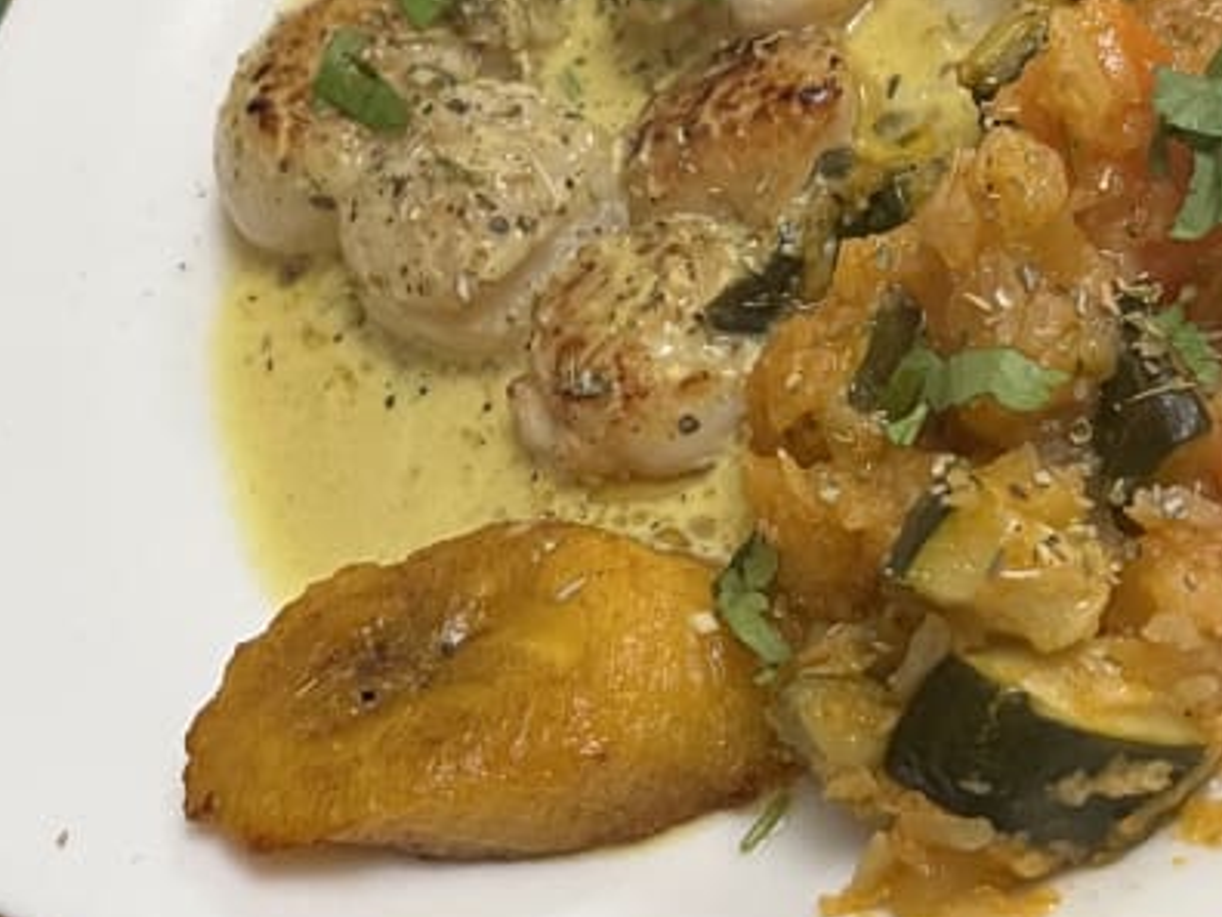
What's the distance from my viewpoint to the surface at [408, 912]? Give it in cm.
Approximately 40.5 cm.
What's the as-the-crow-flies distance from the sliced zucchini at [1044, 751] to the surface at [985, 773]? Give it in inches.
Approximately 0.3 in.
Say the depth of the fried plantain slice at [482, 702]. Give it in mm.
Approximately 402 mm.
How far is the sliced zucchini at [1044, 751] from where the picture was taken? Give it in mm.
Approximately 376 mm.
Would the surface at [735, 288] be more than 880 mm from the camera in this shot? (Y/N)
N.
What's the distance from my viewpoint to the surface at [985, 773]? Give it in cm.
Approximately 37.8 cm.
